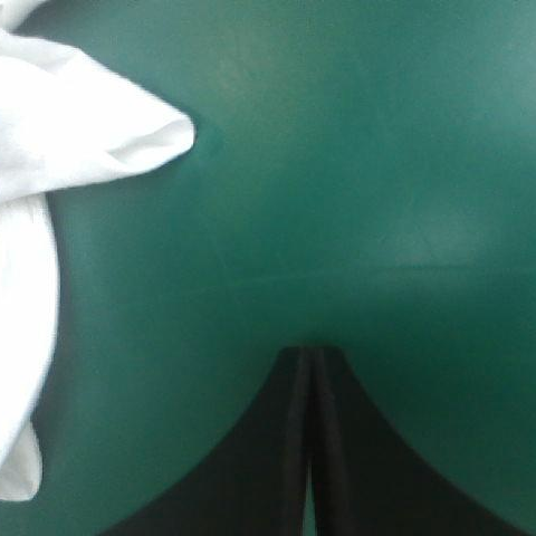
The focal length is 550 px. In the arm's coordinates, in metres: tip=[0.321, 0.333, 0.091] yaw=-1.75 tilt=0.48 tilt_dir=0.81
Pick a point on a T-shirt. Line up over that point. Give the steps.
T-shirt: at (26, 145)
Spot straight below the gripper: (311, 386)
Offset right in the image ≈ -0.067 m
Offset up in the image ≈ 0.053 m
Image right, in the arm's axes = (cos(yaw), sin(yaw)) = (cos(-1.75), sin(-1.75)) = (-0.178, -0.984)
Image up, in the arm's axes = (-sin(yaw), cos(yaw)) = (0.984, -0.178)
Move = offset right × image right + offset up × image up = -0.067 × (-0.178, -0.984) + 0.053 × (0.984, -0.178) = (0.064, 0.056) m
Goal = tip + move = (0.321, 0.333) + (0.064, 0.056) = (0.385, 0.389) m
Distance to move = √(0.064² + 0.056²) = 0.085 m
Lined up to begin with (within 0.02 m)? 0.085 ≥ 0.02, so no
